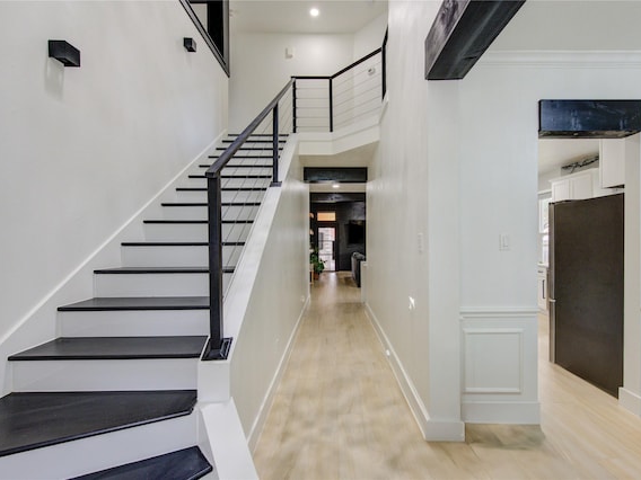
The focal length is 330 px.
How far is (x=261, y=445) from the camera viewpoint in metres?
2.06

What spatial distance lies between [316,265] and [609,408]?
28.1 feet

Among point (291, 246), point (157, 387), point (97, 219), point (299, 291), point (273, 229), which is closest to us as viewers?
point (157, 387)

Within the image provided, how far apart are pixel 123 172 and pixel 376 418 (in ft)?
8.69

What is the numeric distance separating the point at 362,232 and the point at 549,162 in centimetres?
886

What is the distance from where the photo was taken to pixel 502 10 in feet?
4.47

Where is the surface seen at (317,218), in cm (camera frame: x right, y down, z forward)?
(-9, -92, 1376)

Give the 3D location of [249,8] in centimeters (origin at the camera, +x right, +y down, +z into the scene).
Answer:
(-135, -446, 635)

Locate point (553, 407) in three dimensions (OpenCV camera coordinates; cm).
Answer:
(184, 132, 248)

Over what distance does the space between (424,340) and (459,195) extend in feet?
3.44

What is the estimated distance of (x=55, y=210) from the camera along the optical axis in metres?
1.90

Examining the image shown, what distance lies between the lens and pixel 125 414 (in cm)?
135

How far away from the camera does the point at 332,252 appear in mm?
14139

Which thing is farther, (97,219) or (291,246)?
(291,246)

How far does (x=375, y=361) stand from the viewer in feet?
11.3

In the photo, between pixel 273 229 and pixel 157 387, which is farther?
pixel 273 229

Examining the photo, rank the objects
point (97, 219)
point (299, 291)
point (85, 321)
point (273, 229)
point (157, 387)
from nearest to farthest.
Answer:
point (157, 387) → point (85, 321) → point (97, 219) → point (273, 229) → point (299, 291)

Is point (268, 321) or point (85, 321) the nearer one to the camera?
point (85, 321)

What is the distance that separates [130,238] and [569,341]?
410 centimetres

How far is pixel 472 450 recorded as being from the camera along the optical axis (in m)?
1.99

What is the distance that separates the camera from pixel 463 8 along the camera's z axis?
143 centimetres

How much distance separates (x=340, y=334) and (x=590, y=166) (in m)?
4.57

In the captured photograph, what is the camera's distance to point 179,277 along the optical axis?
2.16 metres
